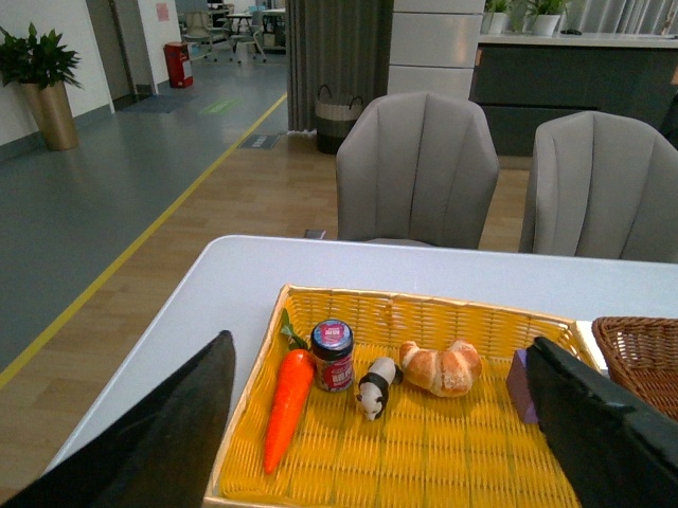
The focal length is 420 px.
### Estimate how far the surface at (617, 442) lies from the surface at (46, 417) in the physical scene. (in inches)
The distance is about 64.2 in.

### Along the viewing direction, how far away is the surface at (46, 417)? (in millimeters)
Maybe 1305 mm.

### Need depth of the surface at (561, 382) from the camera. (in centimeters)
That's 8.5 cm.

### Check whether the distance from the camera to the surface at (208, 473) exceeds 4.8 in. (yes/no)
no

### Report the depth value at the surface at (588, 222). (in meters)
It's 1.003 m away.

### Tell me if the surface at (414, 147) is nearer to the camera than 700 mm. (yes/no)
no

